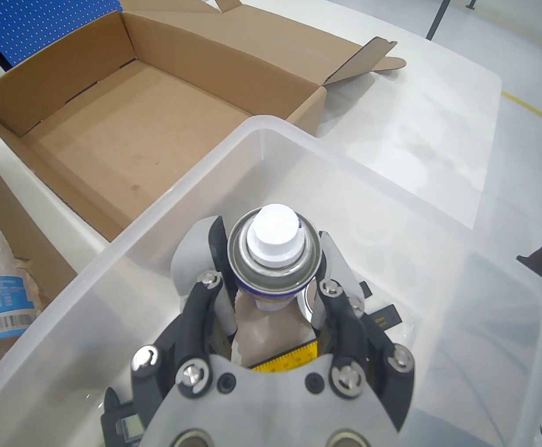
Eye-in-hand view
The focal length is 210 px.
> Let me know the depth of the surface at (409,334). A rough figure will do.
17 cm
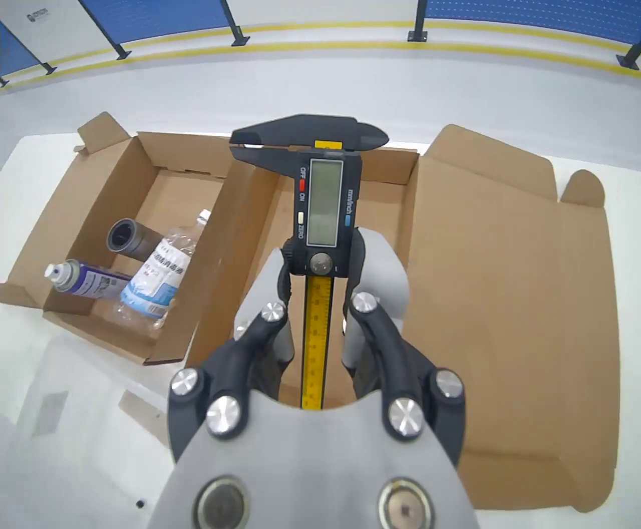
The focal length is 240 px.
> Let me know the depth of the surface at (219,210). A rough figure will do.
32 cm
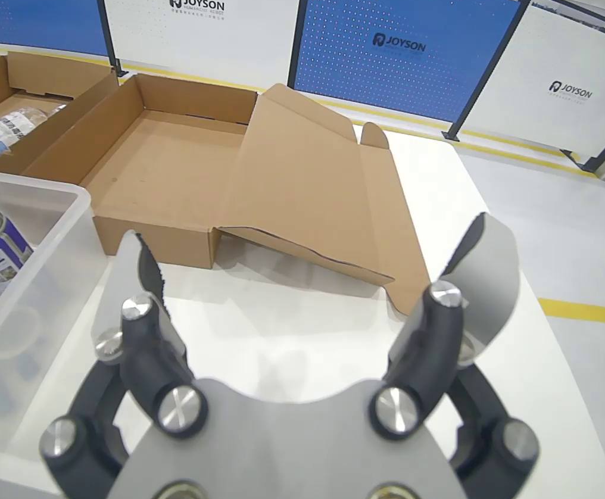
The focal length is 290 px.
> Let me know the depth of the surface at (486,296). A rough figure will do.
8 cm
